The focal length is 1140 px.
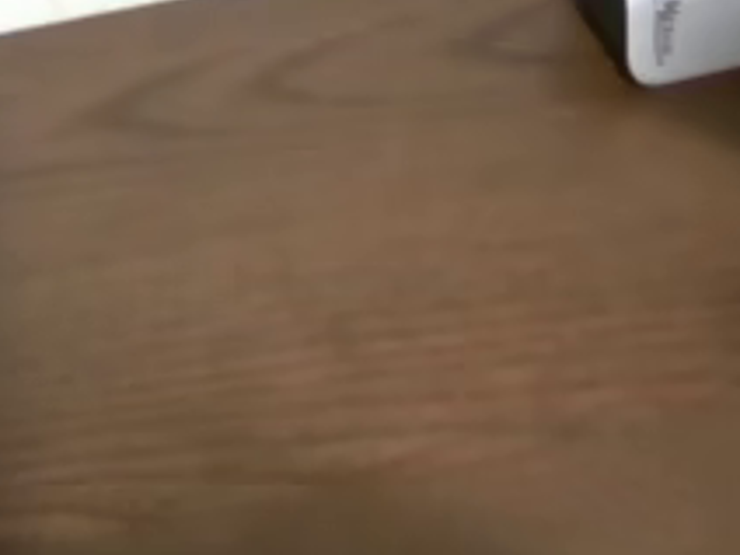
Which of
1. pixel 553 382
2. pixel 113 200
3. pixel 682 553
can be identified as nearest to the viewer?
pixel 682 553

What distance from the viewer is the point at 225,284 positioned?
503 millimetres

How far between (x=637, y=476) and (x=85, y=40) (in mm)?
395

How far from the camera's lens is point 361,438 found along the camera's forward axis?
0.444m

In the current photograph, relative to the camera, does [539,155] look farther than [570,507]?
Yes

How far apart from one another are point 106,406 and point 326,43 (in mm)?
254

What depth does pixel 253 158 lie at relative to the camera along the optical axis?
559 mm

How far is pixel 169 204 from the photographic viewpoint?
1.773ft

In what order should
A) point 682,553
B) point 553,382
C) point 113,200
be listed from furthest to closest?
point 113,200 → point 553,382 → point 682,553

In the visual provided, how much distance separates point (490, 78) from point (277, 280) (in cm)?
16.9

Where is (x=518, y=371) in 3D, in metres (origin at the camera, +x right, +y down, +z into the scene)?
(0.057, 0.037, 0.461)

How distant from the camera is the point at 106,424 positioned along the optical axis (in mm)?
454

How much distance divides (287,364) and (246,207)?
0.098 metres

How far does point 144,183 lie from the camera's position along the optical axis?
55.1cm

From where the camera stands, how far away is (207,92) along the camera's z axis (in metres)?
0.596

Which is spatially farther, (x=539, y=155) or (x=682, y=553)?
(x=539, y=155)

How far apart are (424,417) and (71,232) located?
198mm

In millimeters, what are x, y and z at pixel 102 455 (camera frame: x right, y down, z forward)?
(-107, 70, 445)

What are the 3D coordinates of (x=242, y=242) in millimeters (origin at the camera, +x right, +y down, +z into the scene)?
(-60, -16, 519)

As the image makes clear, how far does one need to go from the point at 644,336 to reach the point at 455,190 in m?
0.114

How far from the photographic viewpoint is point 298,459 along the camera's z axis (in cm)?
43.9

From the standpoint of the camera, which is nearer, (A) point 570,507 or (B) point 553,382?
(A) point 570,507

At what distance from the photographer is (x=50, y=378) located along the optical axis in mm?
473
